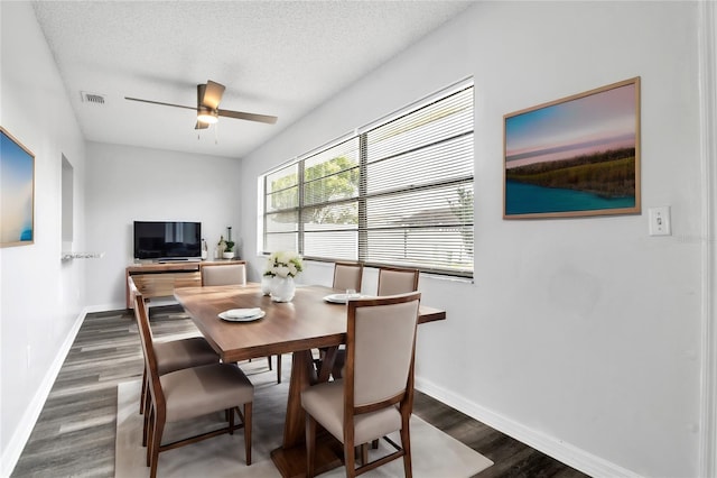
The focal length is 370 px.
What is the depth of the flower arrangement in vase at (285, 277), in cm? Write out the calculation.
Edge pixels: (282, 251), (282, 302)
Actual size ~ 34.9 cm
Size in the image = 302 - 251 = 51 px
Distance from the camera = focal length * actual size / size in the image = 370 * 34.9 / 51 = 253.2 cm
